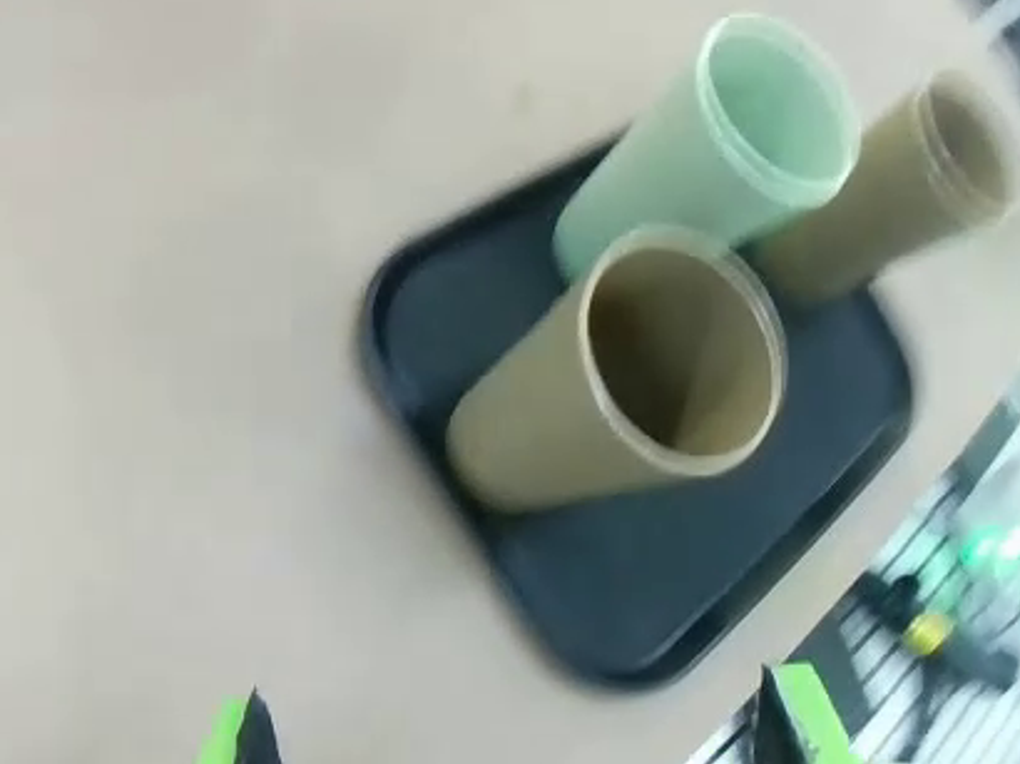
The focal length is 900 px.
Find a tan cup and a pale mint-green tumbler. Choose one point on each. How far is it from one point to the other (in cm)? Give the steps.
Tan cup: at (648, 377), depth ≈ 39.7 cm
Pale mint-green tumbler: at (765, 125), depth ≈ 41.8 cm
Difference in the image plane ≈ 14.1 cm
Depth difference = 41.8 - 39.7 = 2.1 cm
Straight-line distance = sqrt(difference in the image plane^2 + depth difference^2) = sqrt(14.1^2 + 2.1^2) = 14.3 cm
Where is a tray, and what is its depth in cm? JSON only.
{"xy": [630, 581], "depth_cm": 46.4}
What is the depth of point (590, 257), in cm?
47.1
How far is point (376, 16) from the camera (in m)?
0.492
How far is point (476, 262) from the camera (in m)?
0.474
